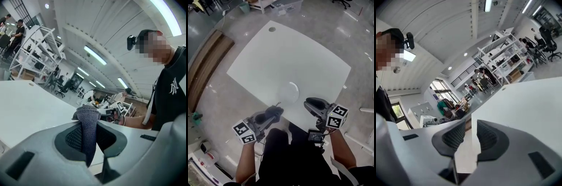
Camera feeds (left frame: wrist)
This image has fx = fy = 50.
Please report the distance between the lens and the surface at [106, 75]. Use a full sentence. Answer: Relative to the camera, the surface at [106, 75] sits at a depth of 422.7 cm.
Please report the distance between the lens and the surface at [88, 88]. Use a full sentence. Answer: Relative to the camera, the surface at [88, 88] sits at a depth of 522.2 cm.
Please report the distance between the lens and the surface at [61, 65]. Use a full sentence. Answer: Relative to the camera, the surface at [61, 65] sits at a depth of 443.2 cm.
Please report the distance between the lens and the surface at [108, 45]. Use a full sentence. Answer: Relative to the camera, the surface at [108, 45] sits at a depth of 171.0 cm.
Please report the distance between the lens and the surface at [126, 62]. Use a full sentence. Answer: Relative to the camera, the surface at [126, 62] sits at a depth of 195.9 cm.
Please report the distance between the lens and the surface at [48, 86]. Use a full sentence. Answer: Relative to the camera, the surface at [48, 86] sits at a depth of 260.4 cm.
